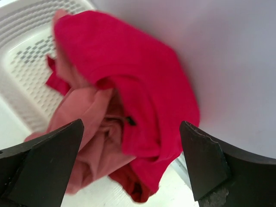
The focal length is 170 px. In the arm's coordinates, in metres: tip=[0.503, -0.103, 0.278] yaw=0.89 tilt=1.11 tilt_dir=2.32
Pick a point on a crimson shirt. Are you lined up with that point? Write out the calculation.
Crimson shirt: at (146, 77)
Spot straight below the gripper: (109, 132)
Error right in the image: about 0.035 m
Error up in the image: about 0.070 m
Image right, in the arm's axes = (cos(yaw), sin(yaw)) = (cos(0.89), sin(0.89)) = (0.629, 0.777)
Image up, in the arm's axes = (-sin(yaw), cos(yaw)) = (-0.777, 0.629)
Move = error right * image right + error up * image up = 0.035 * (0.629, 0.777) + 0.070 * (-0.777, 0.629) = (-0.032, 0.071) m
Goal = tip + move = (0.503, -0.103) + (-0.032, 0.071) = (0.471, -0.032) m
Length of the move = sqrt((-0.032)^2 + 0.071^2) = 0.078 m
Lined up (within 0.02 m)? 0.078 >= 0.02, so no
